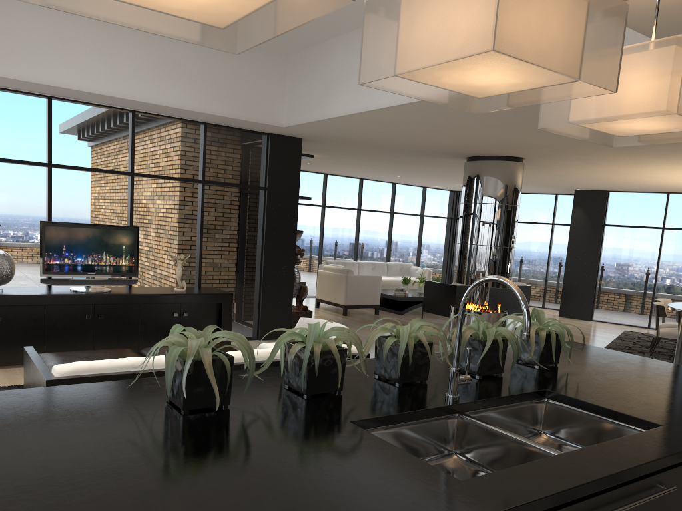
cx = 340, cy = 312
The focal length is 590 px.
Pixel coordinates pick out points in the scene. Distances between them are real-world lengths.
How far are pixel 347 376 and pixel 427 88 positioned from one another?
1037mm

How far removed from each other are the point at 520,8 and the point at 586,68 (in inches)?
12.1

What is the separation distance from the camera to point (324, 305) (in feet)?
39.1

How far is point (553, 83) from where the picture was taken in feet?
5.83

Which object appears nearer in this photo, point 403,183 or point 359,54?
point 359,54

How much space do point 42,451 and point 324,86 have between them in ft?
18.9

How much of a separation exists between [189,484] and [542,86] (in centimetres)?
154

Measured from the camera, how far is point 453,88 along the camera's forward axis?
1.92 metres

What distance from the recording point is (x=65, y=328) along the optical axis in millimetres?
5977

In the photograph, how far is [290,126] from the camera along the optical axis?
6946 millimetres

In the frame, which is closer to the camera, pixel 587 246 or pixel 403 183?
pixel 587 246

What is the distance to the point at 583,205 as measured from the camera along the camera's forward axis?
1237cm

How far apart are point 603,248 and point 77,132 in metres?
10.3

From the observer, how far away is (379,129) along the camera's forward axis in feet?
22.1

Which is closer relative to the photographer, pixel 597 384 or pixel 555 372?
pixel 597 384

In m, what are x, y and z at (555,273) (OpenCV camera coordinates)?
(5.13, -0.92, 14.03)

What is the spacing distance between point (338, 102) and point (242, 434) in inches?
209

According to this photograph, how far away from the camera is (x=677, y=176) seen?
9.06m

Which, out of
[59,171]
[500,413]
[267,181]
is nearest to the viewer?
[500,413]

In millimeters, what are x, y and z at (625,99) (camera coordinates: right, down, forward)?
(999, -748, 2069)

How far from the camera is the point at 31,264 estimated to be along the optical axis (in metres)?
6.34

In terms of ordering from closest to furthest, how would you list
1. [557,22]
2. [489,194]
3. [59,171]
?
[557,22] < [59,171] < [489,194]

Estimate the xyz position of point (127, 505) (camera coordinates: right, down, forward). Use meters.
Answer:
(-0.39, 0.35, 1.07)
